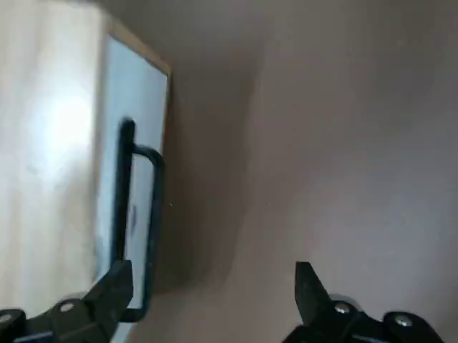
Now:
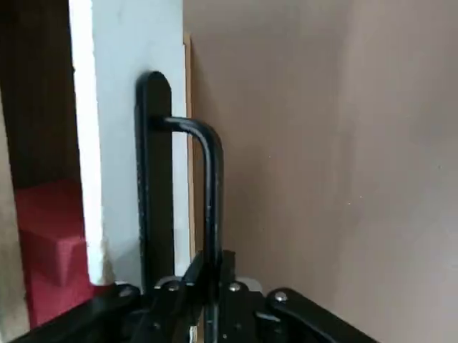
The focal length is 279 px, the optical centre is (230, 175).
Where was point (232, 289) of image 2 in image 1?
on the gripper
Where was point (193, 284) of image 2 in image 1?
on the gripper
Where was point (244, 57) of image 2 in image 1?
[211, 90]
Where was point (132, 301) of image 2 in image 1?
on the gripper
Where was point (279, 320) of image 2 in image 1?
on the gripper
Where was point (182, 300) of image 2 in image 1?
on the gripper
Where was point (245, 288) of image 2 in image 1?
on the gripper
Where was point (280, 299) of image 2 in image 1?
on the gripper
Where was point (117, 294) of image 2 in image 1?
on the gripper
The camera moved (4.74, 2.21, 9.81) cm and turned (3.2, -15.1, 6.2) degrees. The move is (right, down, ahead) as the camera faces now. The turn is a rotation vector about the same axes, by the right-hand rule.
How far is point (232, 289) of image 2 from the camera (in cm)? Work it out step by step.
Match in image 1: it moves with the camera, so can't triangulate
Depth by eye: about 10.9 cm
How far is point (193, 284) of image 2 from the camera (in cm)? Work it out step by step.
Match in image 1: it moves with the camera, so can't triangulate
Depth by eye: about 11.6 cm
